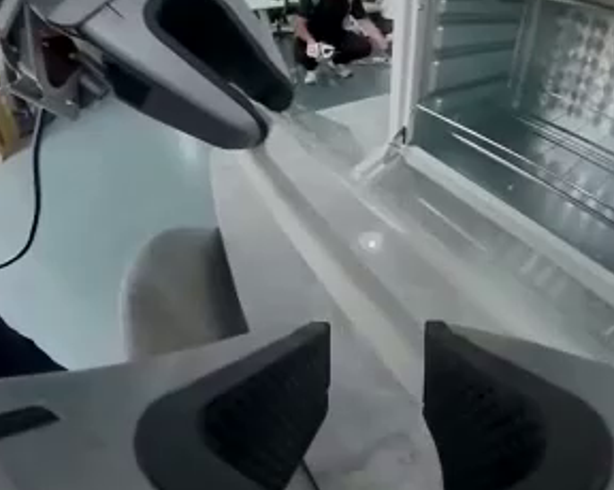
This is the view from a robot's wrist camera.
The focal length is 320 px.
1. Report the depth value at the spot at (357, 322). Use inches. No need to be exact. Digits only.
10
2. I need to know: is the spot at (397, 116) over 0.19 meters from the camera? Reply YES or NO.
YES
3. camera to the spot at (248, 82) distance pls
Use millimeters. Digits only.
186
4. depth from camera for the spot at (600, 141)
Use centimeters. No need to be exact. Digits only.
32
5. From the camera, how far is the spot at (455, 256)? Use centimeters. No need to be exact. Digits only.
29
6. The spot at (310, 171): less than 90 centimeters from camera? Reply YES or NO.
YES
